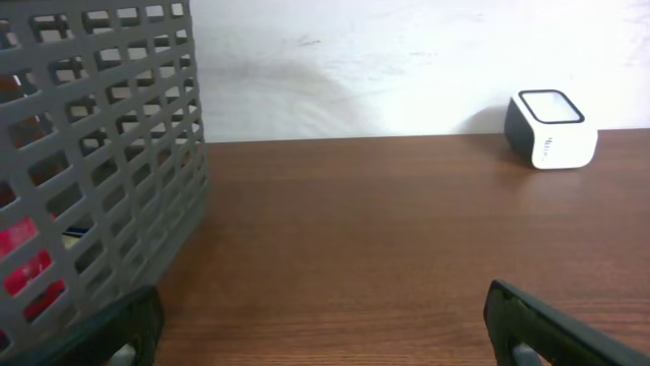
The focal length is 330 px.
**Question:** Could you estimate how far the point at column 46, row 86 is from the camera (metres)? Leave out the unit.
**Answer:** 0.174

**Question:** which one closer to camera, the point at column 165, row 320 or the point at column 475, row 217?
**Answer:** point at column 165, row 320

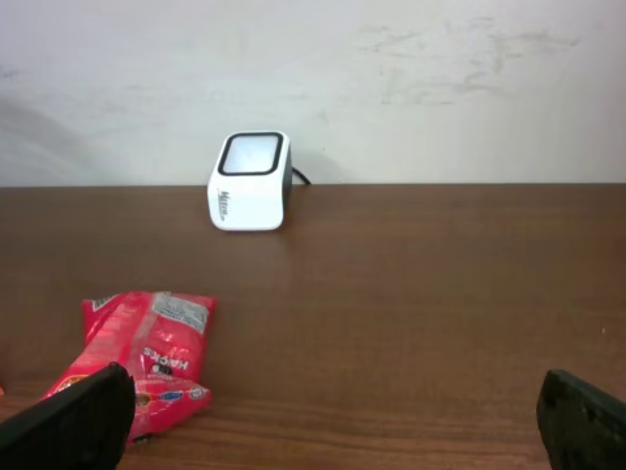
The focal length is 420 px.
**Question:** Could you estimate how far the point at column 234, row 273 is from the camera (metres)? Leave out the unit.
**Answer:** 0.443

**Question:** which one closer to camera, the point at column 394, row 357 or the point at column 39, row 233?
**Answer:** point at column 394, row 357

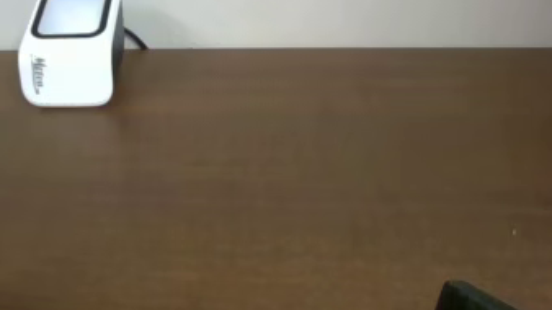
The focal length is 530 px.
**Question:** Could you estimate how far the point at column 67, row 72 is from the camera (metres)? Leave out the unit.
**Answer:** 0.465

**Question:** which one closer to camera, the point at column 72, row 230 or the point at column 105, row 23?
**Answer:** point at column 72, row 230

